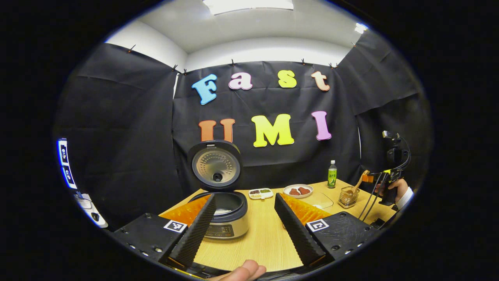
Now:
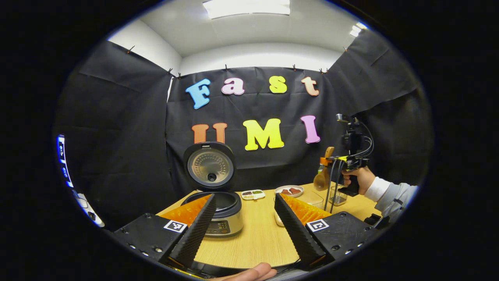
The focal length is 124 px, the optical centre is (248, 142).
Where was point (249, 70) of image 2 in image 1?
[256, 64]
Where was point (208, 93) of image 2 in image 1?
[215, 88]
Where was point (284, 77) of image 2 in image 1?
[293, 72]
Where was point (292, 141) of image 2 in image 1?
[303, 138]
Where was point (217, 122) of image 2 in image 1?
[225, 118]
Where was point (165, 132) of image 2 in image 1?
[171, 129]
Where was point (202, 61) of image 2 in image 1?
[207, 56]
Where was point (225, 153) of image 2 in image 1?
[231, 152]
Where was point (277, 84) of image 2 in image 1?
[286, 79]
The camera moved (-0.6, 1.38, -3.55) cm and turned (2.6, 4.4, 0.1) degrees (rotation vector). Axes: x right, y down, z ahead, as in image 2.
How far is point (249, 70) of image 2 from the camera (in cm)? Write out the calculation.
In image 1: (256, 64)
Lens distortion: too large to triangulate
Estimated depth: about 113.5 cm
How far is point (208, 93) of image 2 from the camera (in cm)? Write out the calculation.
In image 1: (215, 88)
Lens distortion: too large to triangulate
Estimated depth: about 108.9 cm
